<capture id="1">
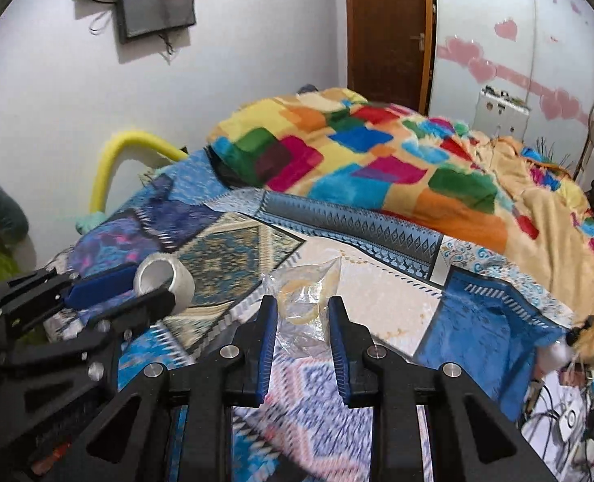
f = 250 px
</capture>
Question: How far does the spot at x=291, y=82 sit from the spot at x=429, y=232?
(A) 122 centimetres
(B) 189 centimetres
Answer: B

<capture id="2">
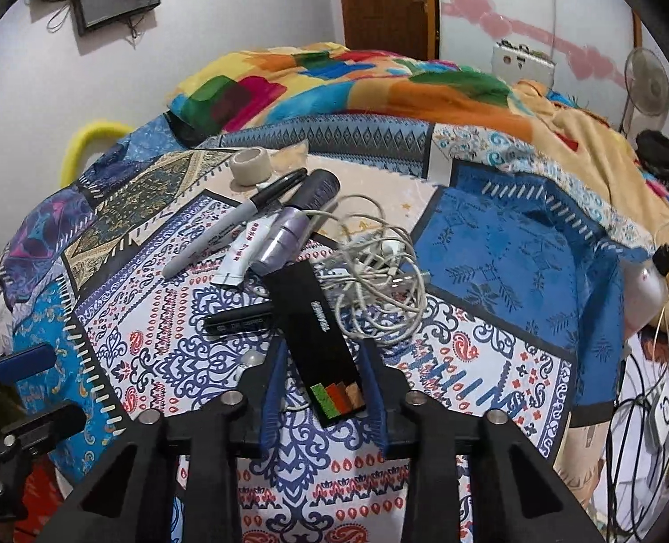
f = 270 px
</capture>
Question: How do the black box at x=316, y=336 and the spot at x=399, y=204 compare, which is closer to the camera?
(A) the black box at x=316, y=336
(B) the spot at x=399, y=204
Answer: A

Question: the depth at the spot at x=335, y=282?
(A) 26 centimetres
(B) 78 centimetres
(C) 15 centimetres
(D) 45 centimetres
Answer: C

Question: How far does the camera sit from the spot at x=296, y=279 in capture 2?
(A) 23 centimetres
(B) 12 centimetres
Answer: B

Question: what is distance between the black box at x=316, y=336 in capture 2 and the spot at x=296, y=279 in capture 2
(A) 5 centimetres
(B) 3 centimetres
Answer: B

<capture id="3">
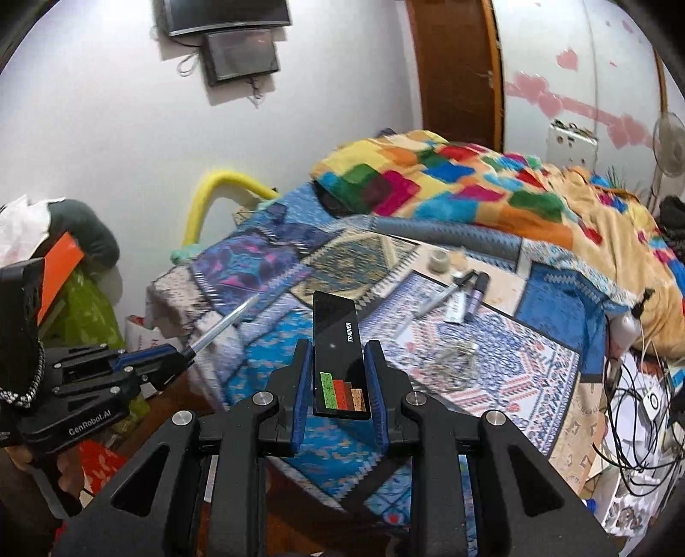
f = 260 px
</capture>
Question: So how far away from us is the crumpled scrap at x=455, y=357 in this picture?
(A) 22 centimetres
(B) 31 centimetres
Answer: B

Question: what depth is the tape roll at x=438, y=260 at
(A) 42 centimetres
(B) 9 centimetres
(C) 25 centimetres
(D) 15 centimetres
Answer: A

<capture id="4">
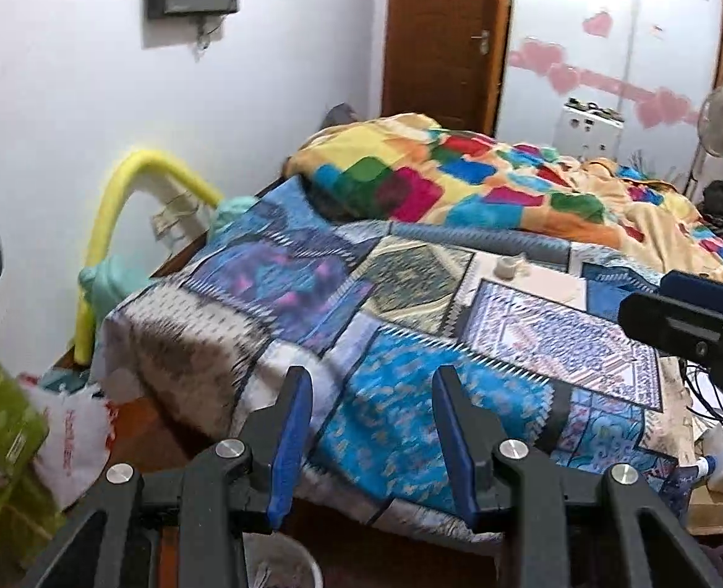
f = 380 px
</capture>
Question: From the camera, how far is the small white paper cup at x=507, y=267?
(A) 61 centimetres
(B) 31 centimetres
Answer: A

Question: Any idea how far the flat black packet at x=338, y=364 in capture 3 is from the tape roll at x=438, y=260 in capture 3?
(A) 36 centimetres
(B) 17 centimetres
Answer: A

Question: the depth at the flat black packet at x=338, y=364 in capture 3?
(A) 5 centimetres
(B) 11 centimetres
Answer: B

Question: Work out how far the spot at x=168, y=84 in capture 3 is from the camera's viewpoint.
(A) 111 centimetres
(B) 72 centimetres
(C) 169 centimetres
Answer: B

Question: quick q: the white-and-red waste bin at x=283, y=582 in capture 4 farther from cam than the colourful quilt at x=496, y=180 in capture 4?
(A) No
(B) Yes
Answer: A

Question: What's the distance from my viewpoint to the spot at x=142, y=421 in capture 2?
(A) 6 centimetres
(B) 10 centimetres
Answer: A

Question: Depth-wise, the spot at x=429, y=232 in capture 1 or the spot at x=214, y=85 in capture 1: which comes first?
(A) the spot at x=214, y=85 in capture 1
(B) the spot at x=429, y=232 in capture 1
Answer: B

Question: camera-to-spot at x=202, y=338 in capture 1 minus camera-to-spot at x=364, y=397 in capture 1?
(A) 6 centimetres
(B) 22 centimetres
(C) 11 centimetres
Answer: B

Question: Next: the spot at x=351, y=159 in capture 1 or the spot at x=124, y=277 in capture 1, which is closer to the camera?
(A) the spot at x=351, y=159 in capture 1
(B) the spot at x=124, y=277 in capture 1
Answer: B

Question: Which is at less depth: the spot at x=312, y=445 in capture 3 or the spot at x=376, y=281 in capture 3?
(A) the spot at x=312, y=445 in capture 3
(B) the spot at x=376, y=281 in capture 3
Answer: A

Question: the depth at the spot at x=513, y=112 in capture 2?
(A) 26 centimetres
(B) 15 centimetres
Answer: A

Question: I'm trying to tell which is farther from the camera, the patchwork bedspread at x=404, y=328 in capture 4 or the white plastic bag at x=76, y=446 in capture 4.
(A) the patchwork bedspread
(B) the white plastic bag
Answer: B

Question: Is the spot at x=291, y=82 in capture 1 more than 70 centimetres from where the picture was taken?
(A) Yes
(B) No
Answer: A

